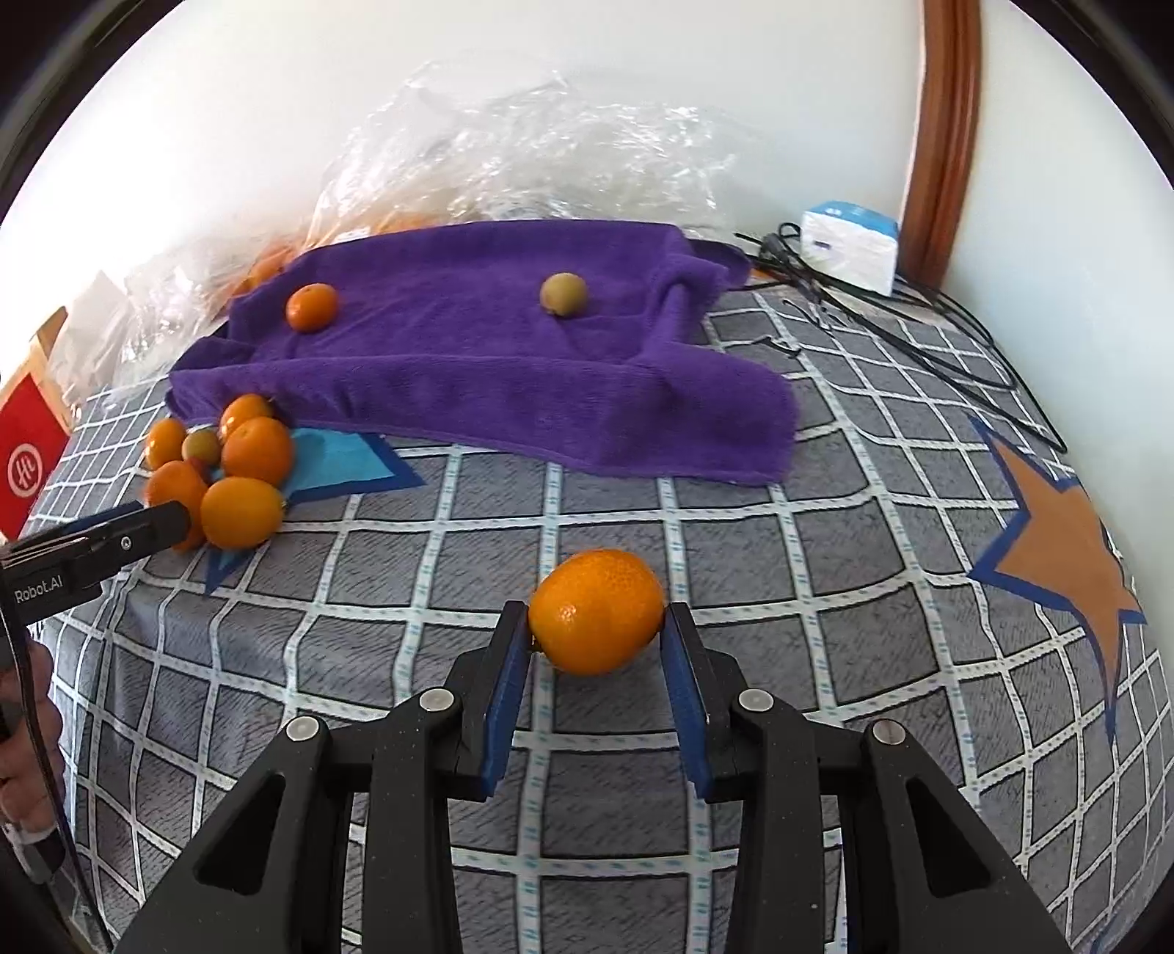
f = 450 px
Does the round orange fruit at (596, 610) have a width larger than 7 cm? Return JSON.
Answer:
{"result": false}
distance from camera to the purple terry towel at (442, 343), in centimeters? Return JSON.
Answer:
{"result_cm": 23.7}
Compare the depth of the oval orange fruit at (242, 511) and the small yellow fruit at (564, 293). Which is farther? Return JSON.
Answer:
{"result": "small yellow fruit"}
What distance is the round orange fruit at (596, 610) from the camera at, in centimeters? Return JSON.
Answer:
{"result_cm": 10.4}
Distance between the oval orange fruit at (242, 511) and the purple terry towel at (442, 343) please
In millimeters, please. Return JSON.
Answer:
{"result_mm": 144}
